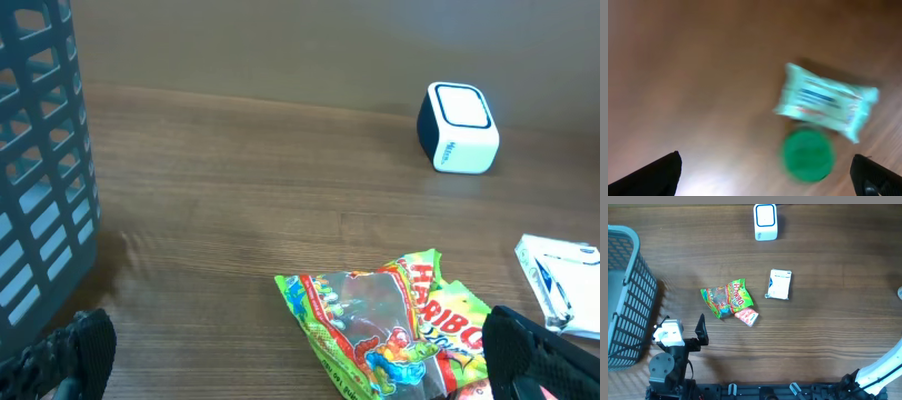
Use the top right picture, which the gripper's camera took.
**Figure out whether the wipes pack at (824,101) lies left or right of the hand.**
Going by the photo, right.

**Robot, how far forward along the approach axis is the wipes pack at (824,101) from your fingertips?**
18.7 centimetres.

